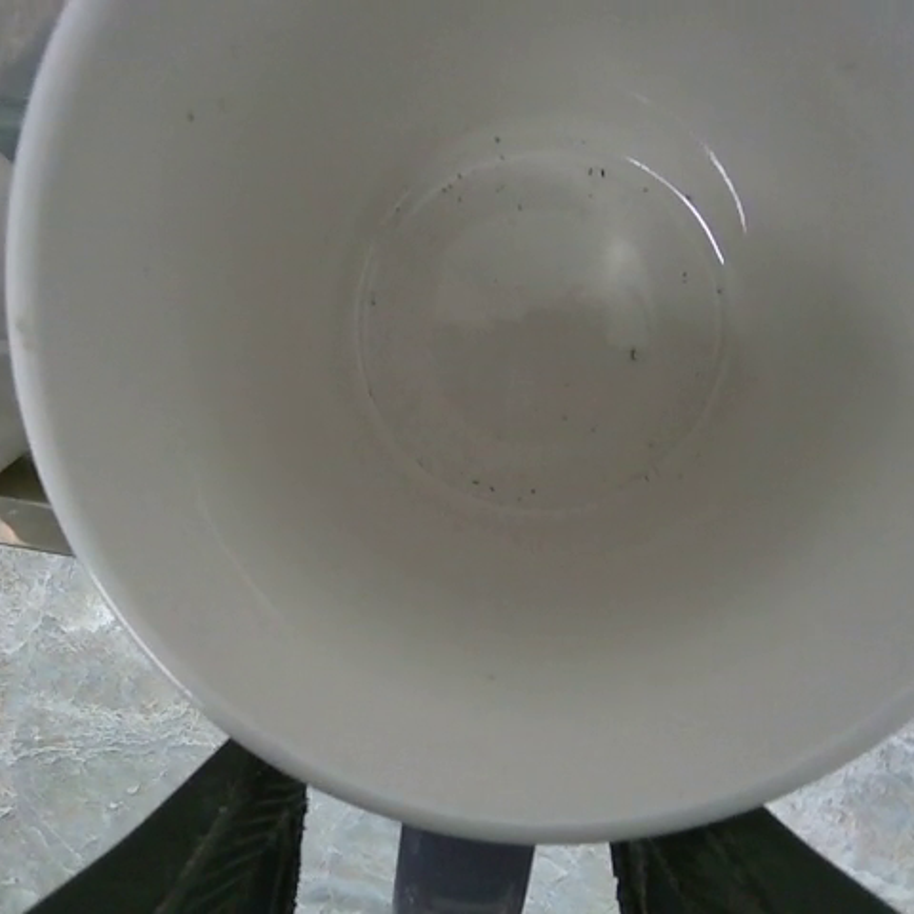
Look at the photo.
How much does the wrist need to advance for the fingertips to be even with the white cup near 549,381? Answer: 0.055 m
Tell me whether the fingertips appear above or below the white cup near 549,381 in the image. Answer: below
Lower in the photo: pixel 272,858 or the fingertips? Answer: pixel 272,858
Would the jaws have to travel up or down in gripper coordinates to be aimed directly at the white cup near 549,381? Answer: up
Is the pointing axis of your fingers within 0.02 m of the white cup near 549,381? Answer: nope
